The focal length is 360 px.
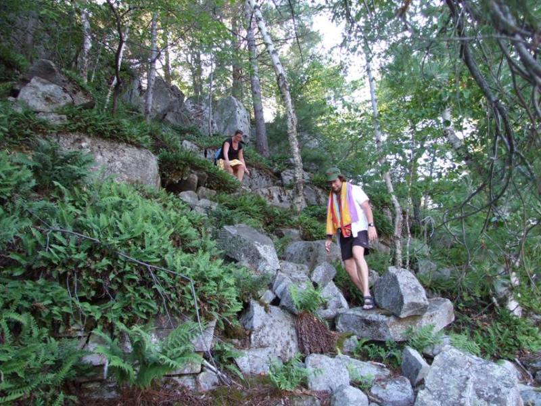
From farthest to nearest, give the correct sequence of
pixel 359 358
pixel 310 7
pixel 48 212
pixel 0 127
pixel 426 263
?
pixel 310 7, pixel 426 263, pixel 0 127, pixel 359 358, pixel 48 212

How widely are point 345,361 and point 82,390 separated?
117 inches

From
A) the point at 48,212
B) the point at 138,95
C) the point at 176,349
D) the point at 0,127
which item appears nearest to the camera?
the point at 176,349

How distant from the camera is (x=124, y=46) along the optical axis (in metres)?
16.1

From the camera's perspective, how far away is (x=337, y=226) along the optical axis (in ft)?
20.0

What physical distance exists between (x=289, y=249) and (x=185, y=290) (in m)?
3.96

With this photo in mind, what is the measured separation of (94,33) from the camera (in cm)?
1198

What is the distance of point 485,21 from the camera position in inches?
54.2

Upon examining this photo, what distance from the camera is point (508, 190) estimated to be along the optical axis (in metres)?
3.13

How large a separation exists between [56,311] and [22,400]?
799 mm

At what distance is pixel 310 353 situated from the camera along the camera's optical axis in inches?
190

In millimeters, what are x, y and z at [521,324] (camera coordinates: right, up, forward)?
(4575, -2211, 6566)

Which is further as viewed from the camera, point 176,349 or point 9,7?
point 9,7

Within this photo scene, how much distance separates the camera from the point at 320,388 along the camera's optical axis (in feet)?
13.0

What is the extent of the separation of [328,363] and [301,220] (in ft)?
17.4

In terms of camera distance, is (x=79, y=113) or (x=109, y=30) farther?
(x=109, y=30)

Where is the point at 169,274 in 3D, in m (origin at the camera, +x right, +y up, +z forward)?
(-1.19, -0.84, 4.26)

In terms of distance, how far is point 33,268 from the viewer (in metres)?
3.84

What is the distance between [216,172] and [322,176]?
14.6 ft

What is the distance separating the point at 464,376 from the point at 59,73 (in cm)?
1175

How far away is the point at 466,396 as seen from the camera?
3361mm

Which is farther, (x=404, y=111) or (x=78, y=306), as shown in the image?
(x=404, y=111)

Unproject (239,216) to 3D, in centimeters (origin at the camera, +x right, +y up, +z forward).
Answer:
(-68, -29, 795)
